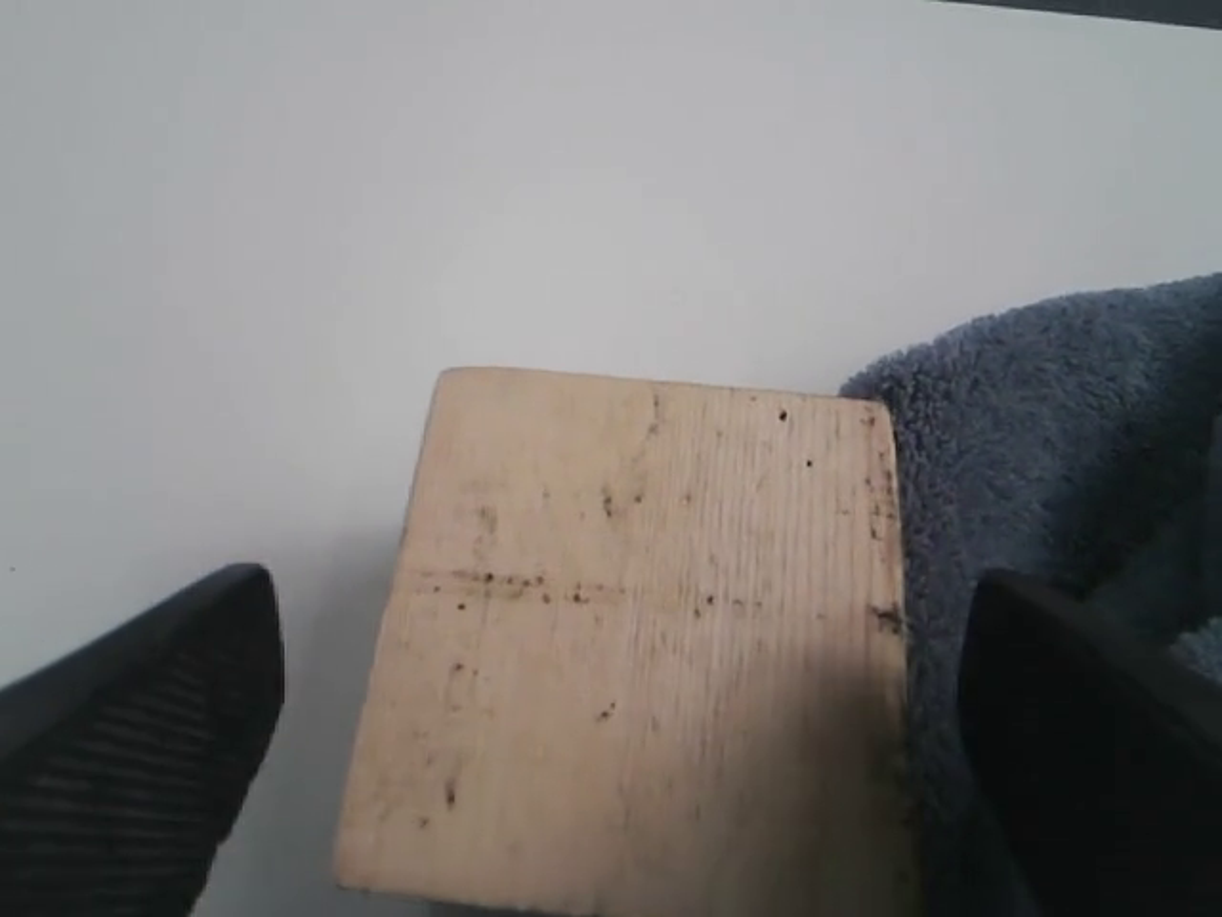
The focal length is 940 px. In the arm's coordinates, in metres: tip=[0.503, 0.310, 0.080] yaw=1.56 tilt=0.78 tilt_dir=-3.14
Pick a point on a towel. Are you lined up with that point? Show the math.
Towel: pixel (1070, 438)
Spot straight below the gripper: (621, 685)
Gap right in the image ≈ 0.083 m
Gap up in the image ≈ 0.051 m
Image right, in the arm's axes = (cos(yaw), sin(yaw)) = (cos(1.56), sin(1.56)) = (0.011, 1.000)
Image up, in the arm's axes = (-sin(yaw), cos(yaw)) = (-1.000, 0.011)
Move = gap right × image right + gap up × image up = 0.083 × (0.011, 1.000) + 0.051 × (-1.000, 0.011) = (-0.050, 0.084) m
Target = tip + move = (0.503, 0.310) + (-0.050, 0.084) = (0.453, 0.394) m
Distance to move = √((-0.050)² + 0.084²) = 0.098 m
Lined up (within 0.02 m)? 0.098 ≥ 0.02, so no
